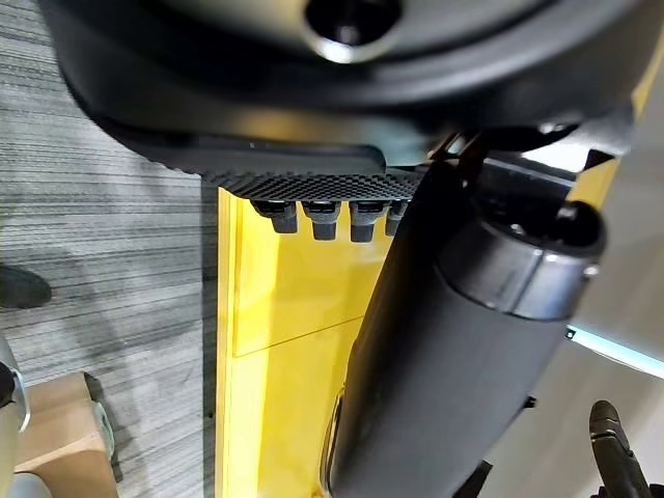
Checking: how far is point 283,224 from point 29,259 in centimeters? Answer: I'd say 59.7 centimeters.
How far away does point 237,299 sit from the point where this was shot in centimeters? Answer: Somewhere near 50.2 centimeters.
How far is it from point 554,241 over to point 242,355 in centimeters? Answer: Roughly 57.1 centimeters in a straight line.
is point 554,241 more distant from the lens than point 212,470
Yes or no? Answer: no
